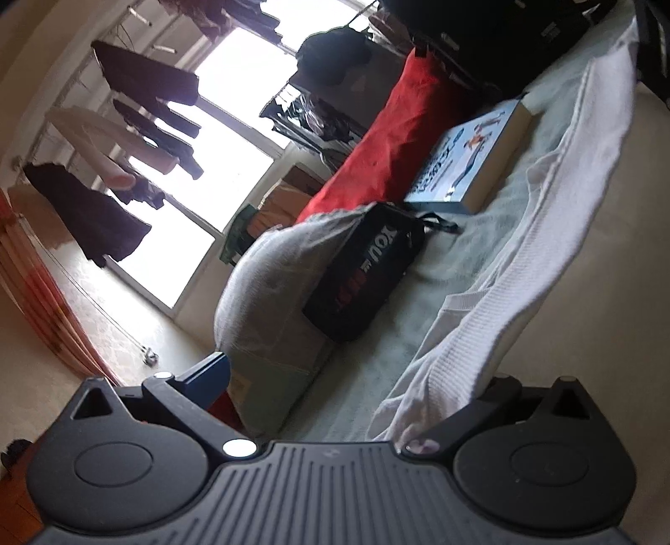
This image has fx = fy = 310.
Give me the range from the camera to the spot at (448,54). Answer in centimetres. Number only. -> 44.8
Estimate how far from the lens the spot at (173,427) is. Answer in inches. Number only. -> 2.7
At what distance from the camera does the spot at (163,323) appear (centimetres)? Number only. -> 223.2
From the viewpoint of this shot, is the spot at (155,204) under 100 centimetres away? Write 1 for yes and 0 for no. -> 0
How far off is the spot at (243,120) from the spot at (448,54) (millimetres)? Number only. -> 2134
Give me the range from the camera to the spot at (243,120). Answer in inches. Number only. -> 85.5
